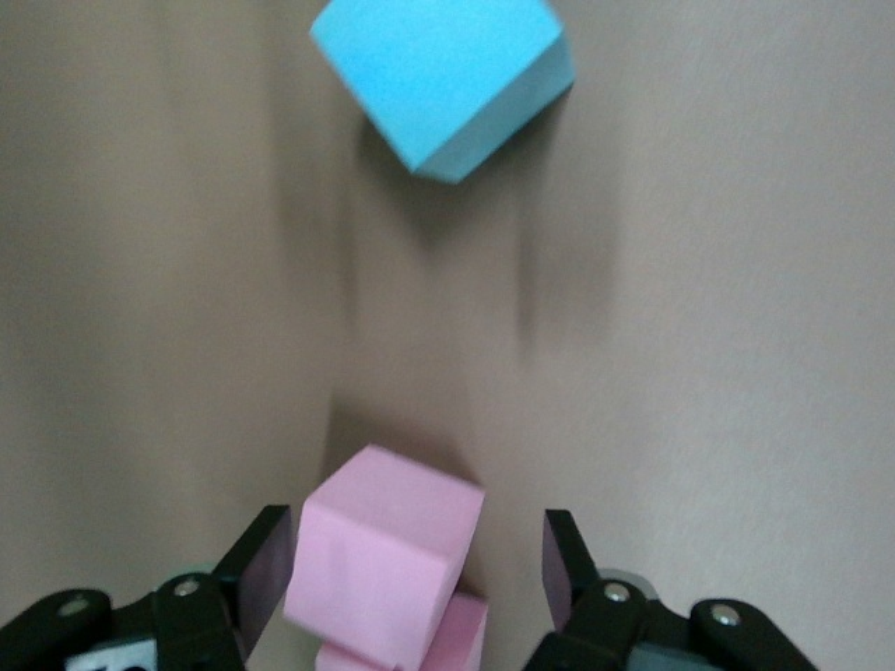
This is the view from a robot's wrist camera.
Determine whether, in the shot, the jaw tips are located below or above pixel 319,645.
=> In the shot, the jaw tips are above pixel 319,645.
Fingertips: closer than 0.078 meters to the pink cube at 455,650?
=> No
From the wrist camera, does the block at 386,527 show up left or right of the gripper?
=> Left, I think.
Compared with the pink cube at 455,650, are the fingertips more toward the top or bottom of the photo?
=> The fingertips are nearer the top of the photo than the pink cube at 455,650.
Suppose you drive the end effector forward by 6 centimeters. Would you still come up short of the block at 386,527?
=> No
